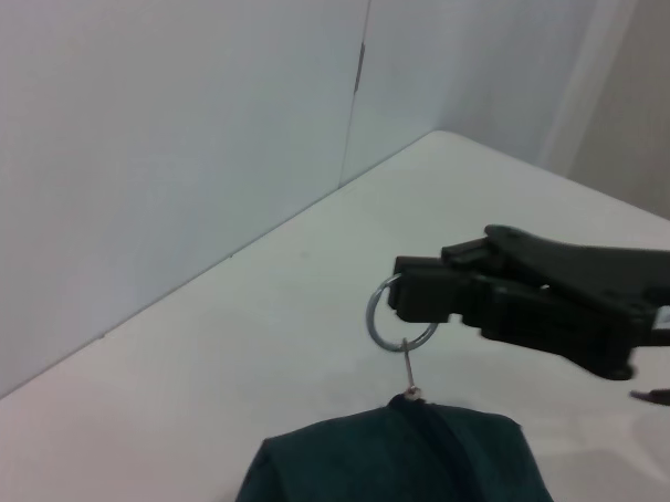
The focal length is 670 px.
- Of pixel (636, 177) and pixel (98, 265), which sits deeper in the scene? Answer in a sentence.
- Measured from the camera, the farther of pixel (636, 177) and pixel (98, 265) is pixel (636, 177).
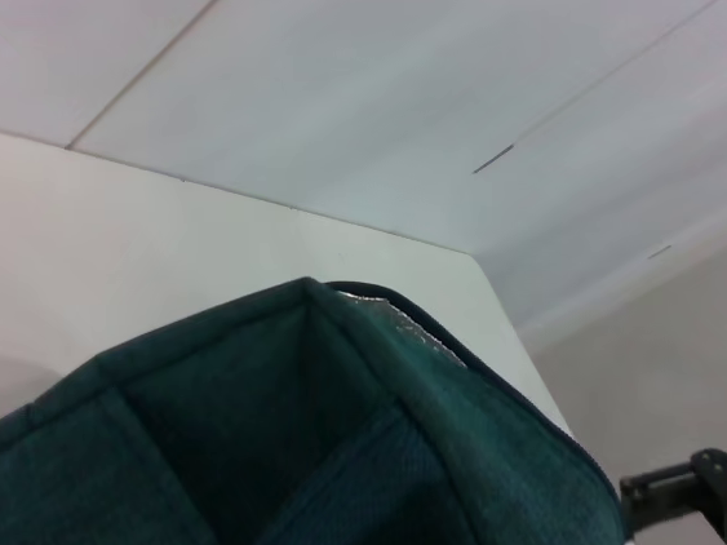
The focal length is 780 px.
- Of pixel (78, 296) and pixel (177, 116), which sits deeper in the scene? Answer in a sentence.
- Measured from the camera, the farther of pixel (78, 296) and pixel (177, 116) is pixel (177, 116).
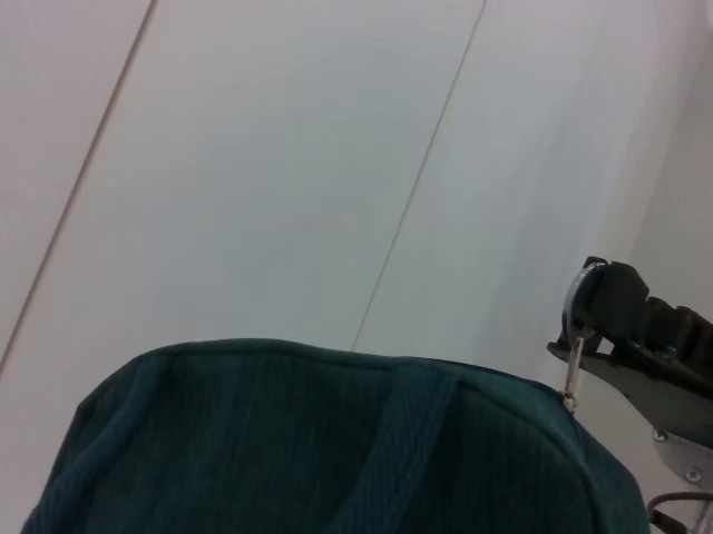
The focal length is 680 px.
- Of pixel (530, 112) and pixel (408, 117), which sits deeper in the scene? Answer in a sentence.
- Measured from the camera, the farther of pixel (530, 112) and pixel (408, 117) is pixel (530, 112).
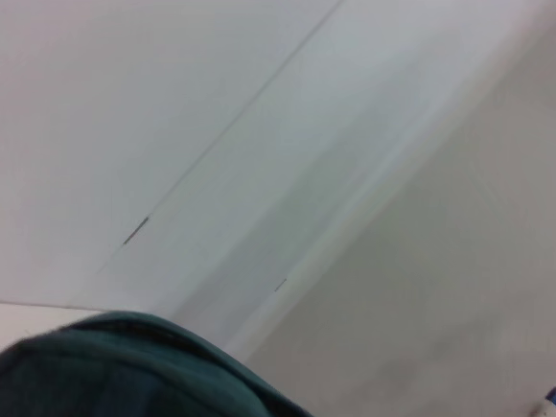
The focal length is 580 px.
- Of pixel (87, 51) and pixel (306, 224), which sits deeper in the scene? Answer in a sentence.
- Measured from the camera, the farther of pixel (87, 51) and pixel (306, 224) is pixel (306, 224).
